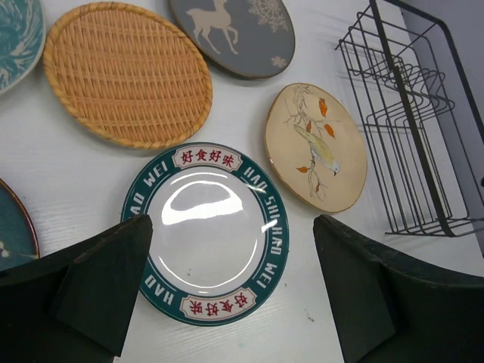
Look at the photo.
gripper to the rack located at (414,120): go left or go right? The answer is right.
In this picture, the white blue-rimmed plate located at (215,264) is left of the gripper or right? I'd say left.
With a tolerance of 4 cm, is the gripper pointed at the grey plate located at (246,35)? nope
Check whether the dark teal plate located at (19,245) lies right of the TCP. nope
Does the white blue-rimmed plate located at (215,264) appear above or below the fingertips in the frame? The white blue-rimmed plate located at (215,264) appears below the fingertips in the frame.
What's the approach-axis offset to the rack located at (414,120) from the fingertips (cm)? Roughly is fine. Roughly 26 cm.
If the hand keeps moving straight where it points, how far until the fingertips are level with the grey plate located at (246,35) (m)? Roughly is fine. 0.37 m or so.
